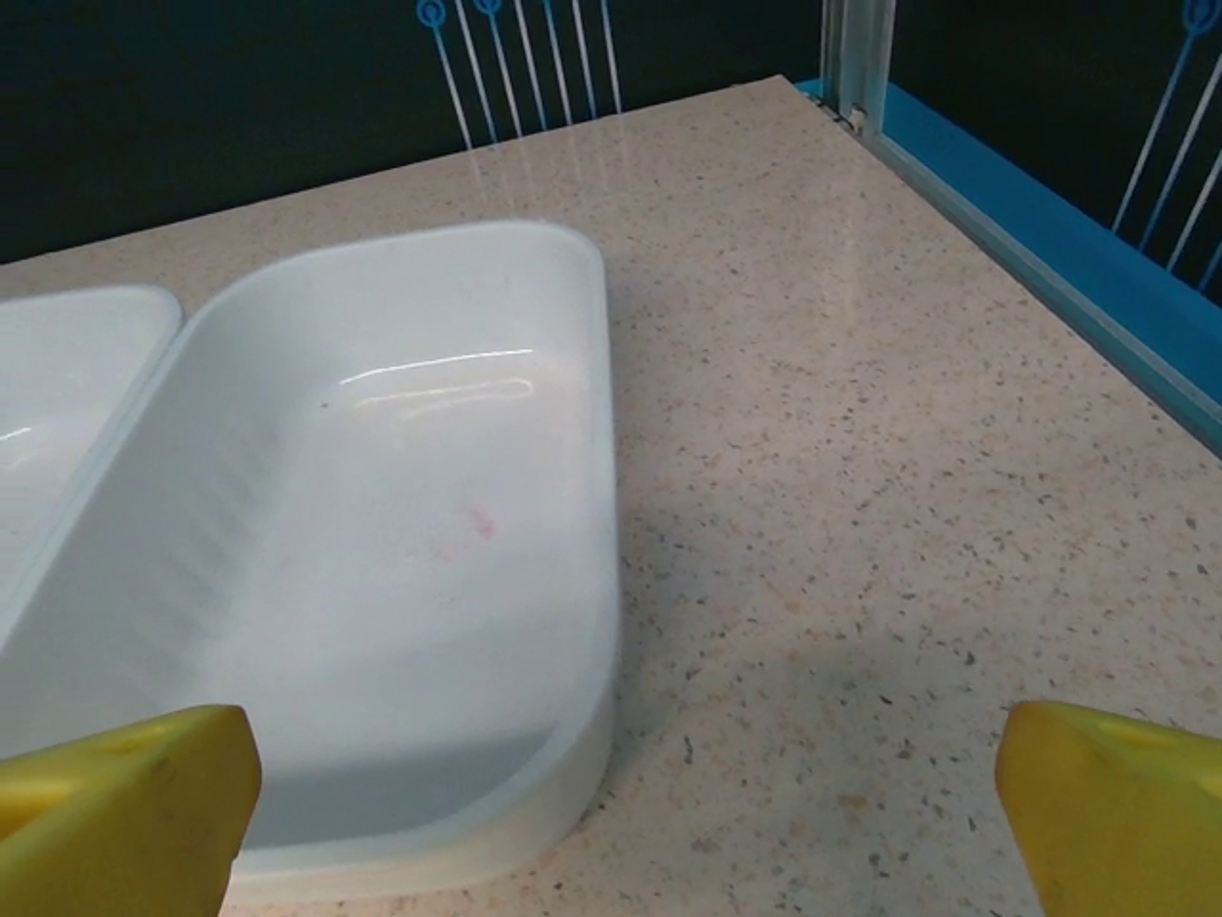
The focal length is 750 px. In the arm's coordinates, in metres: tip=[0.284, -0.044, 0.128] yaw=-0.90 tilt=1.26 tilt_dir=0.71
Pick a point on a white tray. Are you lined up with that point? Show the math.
White tray: pixel (340, 530)
Spot straight below the gripper: below the image
Error right in the image ≈ -0.123 m
Error up in the image ≈ 0.145 m
Image right, in the arm's axes = (cos(yaw), sin(yaw)) = (cos(-0.90), sin(-0.90)) = (0.622, -0.783)
Image up, in the arm's axes = (-sin(yaw), cos(yaw)) = (0.783, 0.622)
Move = error right × image right + error up × image up = -0.123 × (0.622, -0.783) + 0.145 × (0.783, 0.622) = (0.037, 0.186) m
Target = tip + move = (0.284, -0.044) + (0.037, 0.186) = (0.321, 0.142) m
Distance to move = √(0.037² + 0.186²) = 0.190 m
Lined up (within 0.02 m)? 0.190 ≥ 0.02, so no
